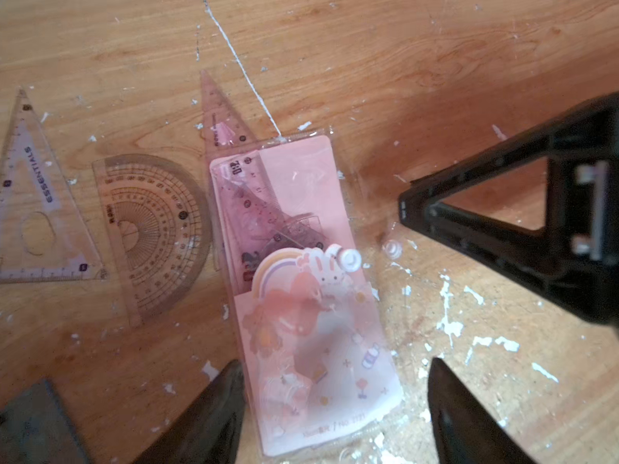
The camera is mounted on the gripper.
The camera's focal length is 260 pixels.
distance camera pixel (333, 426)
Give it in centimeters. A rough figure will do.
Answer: roughly 14 centimeters
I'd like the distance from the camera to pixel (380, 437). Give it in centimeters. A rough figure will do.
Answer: roughly 15 centimeters
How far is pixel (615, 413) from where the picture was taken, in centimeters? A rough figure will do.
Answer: roughly 15 centimeters
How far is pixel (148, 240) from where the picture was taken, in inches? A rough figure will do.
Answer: roughly 7 inches
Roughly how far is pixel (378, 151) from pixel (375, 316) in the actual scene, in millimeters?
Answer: roughly 108 millimeters
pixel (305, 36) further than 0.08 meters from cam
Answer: yes
